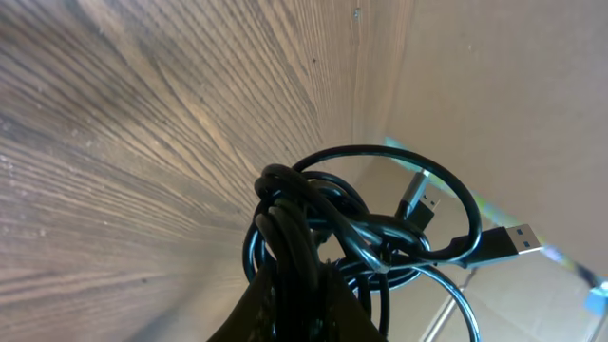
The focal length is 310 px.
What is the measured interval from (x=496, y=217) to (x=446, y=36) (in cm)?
64.0

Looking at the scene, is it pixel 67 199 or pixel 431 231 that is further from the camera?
pixel 431 231

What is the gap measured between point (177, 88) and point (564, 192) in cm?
78.2

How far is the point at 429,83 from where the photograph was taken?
631mm

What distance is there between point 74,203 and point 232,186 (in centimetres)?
17.8

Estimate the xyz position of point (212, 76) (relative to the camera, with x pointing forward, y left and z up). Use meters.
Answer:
(0.241, 0.072, 0.074)

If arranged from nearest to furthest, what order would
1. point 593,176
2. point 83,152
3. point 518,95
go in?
point 83,152
point 518,95
point 593,176

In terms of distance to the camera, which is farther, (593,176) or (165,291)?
(593,176)

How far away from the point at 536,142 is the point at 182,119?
2.087 feet

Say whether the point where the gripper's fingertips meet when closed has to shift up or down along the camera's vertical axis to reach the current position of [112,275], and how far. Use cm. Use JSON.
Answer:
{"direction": "down", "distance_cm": 6.4}

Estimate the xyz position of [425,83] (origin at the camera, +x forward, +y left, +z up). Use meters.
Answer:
(0.639, -0.249, 0.184)

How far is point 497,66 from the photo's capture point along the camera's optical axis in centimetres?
49.8

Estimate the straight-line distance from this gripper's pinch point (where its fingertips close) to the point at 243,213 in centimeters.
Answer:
35.9

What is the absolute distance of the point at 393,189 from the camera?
0.99 metres

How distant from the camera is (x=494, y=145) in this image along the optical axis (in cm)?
66.7

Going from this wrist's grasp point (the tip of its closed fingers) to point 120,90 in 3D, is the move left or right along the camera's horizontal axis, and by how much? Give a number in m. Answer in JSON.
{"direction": "left", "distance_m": 0.112}

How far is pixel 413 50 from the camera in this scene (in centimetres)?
58.2

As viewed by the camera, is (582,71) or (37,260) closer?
(37,260)

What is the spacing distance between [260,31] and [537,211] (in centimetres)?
83.8

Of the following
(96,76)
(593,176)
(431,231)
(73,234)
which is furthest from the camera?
(431,231)

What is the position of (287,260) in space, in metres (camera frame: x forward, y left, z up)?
(0.087, 0.005, -0.025)

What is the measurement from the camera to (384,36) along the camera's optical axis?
1.565 feet

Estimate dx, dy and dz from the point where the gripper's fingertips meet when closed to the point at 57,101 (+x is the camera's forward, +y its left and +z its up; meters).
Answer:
(0.067, 0.131, 0.071)

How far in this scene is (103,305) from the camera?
30.0cm

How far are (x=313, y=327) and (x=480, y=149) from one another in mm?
755

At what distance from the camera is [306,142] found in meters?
0.48

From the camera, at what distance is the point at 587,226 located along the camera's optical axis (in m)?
0.70
